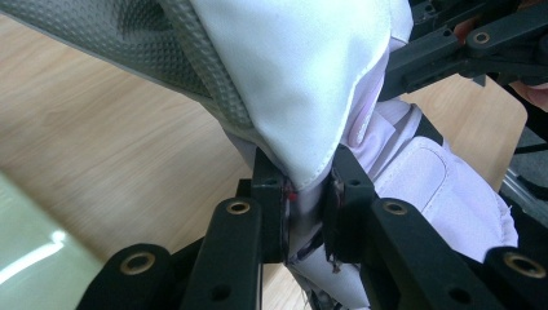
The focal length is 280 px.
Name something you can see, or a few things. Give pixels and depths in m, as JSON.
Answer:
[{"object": "fabric", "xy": [308, 194], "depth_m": 0.087}]

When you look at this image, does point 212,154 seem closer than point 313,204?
No

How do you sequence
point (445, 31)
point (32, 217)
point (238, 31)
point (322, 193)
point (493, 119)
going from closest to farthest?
point (238, 31) < point (322, 193) < point (445, 31) < point (32, 217) < point (493, 119)

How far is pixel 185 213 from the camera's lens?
0.25 metres

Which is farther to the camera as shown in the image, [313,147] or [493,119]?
[493,119]

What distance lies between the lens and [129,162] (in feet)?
0.85

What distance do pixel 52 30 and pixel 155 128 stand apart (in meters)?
0.22

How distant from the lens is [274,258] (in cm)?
8.1

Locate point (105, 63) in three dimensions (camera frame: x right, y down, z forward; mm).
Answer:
(-178, -97, 294)

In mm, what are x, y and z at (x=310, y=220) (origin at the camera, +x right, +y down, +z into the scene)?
(12, 22, 93)

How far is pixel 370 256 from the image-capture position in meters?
0.07

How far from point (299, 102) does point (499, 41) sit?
9.1 centimetres

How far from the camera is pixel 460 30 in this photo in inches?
5.32

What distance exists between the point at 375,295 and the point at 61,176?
0.27 meters

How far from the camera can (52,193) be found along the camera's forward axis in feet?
0.77

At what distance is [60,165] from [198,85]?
233 millimetres

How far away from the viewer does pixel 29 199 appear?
22.6cm

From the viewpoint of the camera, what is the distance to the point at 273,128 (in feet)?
0.24
